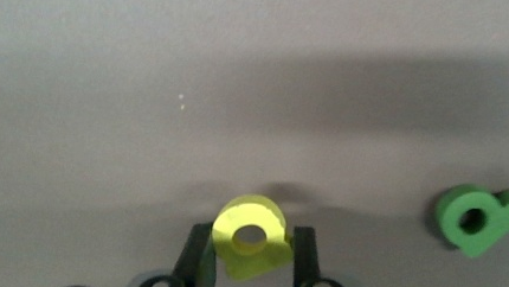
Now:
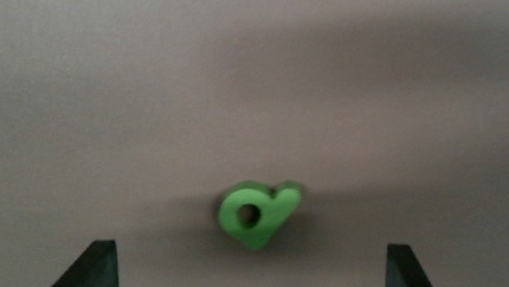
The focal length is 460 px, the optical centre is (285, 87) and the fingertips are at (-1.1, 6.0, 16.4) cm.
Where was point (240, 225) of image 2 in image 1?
[462, 229]
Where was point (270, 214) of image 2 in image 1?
[497, 221]
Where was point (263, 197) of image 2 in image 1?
[493, 204]
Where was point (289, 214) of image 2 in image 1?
out of view
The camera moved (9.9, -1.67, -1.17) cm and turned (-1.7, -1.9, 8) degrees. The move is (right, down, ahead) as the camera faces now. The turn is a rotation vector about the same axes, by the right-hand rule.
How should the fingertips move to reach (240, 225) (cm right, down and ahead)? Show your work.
In image 1: (462, 229)
Lens distortion: small
With the camera's turn undone = (462, 229) rotated by (1.7, 1.9, -8) degrees = (496, 189)
Shift in x = 496 - 240 = 256 px
Pixels from centre = 496 - 285 = 211 px
Depth = (focal length * move right - pixels from centre * move ahead) / shift = (460 * 9.9 - 211 * (-1.17)) / 256 = (4554 - (-246.87)) / 256 = 4800.87 / 256 = 18.8 cm
Right of the camera = (x - centre x) * depth / focal length = (240 - 285) * 18.8 / 460 = -1.8 cm
Down from the camera = (y - centre y) * depth / focal length = (225 - 87) * 18.8 / 460 = 5.6 cm
From the fingertips = (right, down, depth) - fingertips = (-1.8, 5.6, 18.8) - (-1.1, 6.0, 16.4) = (-0.7, -0.4, 2.4) cm
Between the fingers? no
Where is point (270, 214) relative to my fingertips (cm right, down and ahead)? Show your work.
In image 1: (497, 221)
Lens distortion: small
With the camera's turn undone = (497, 221) rotated by (1.7, 1.9, -8) degrees = (530, 176)
Shift in x = 530 - 270 = 260 px
Pixels from centre = 530 - 285 = 245 px
Depth = (focal length * move right - pixels from centre * move ahead) / shift = (460 * 9.9 - 245 * (-1.17)) / 260 = (4554 - (-286.65)) / 260 = 4840.65 / 260 = 18.6 cm
Right of the camera = (x - centre x) * depth / focal length = (270 - 285) * 18.6 / 460 = -0.6 cm
Down from the camera = (y - centre y) * depth / focal length = (214 - 87) * 18.6 / 460 = 5.1 cm
From the fingertips = (right, down, depth) - fingertips = (-0.6, 5.1, 18.6) - (-1.1, 6.0, 16.4) = (0.5, -0.9, 2.2) cm
Between the fingers? no
